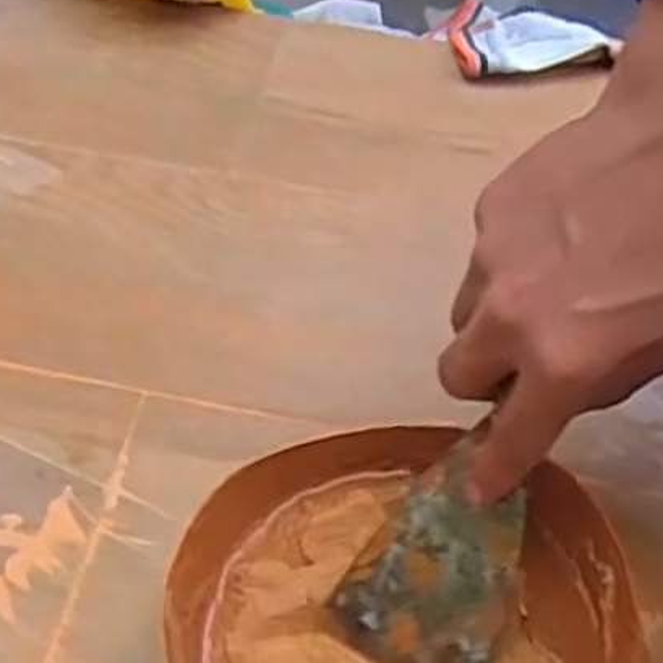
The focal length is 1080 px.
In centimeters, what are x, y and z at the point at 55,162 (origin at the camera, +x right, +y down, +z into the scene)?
(-16.2, -10.0, 62.9)

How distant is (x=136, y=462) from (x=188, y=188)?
17.7 cm

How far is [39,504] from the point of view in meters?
0.506

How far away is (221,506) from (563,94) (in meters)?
0.350

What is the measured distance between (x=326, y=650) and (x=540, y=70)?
0.386 m

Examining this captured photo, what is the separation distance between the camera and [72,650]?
466 millimetres

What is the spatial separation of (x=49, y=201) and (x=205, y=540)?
0.844ft

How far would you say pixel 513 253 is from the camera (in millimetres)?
355

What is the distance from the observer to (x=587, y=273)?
0.341 m

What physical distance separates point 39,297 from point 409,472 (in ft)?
0.723

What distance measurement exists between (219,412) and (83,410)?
0.067 m

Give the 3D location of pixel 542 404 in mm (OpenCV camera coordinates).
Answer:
(70, 24, 359)

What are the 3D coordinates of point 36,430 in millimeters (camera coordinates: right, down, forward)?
(-143, 47, 526)

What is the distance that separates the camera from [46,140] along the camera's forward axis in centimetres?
63.9

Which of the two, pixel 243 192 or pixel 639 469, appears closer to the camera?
pixel 639 469

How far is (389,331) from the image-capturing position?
1.857 ft

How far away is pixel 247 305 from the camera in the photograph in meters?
0.575

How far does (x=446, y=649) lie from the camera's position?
1.430 ft

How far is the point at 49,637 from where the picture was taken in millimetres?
469
